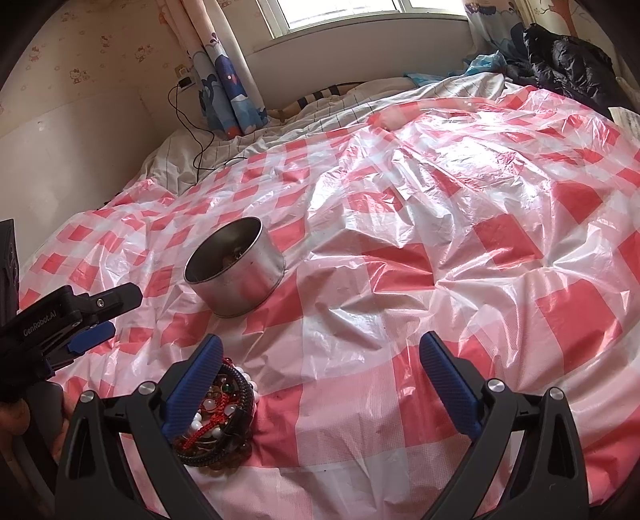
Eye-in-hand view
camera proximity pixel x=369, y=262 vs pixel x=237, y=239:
Pixel x=369, y=262
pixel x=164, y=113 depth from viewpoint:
87.6 centimeters
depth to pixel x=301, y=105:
87.9 centimeters
